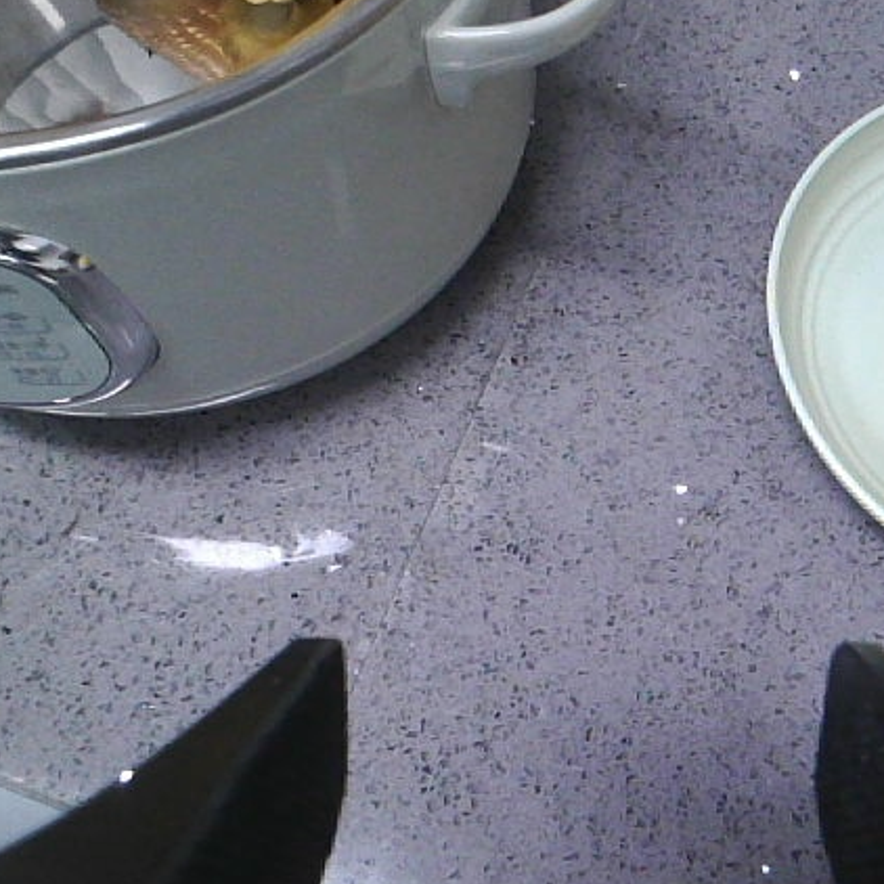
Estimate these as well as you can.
Q1. The gripper needs to line up with the pot; what side-to-side move does that take?
1. left by 9.1 centimetres 2. right by 9.1 centimetres
A1. 1

Q2. What forward advance puts the fingertips level with the pot?
1. 41.7 centimetres 2. 14.8 centimetres 3. 24.8 centimetres
A2. 2

